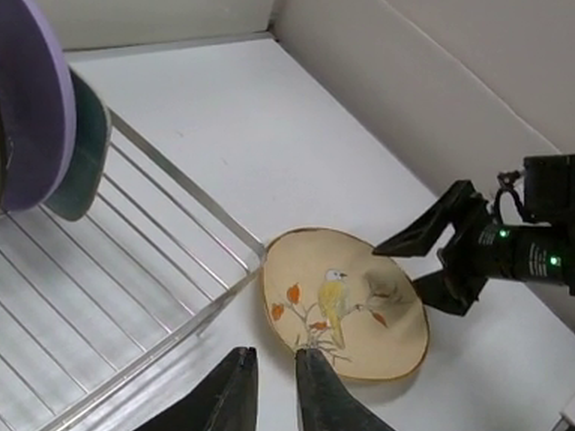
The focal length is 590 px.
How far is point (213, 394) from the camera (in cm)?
10.9
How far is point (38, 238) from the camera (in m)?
0.542
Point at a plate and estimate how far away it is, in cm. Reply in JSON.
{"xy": [344, 301], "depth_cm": 63.0}
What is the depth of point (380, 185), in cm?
81.2
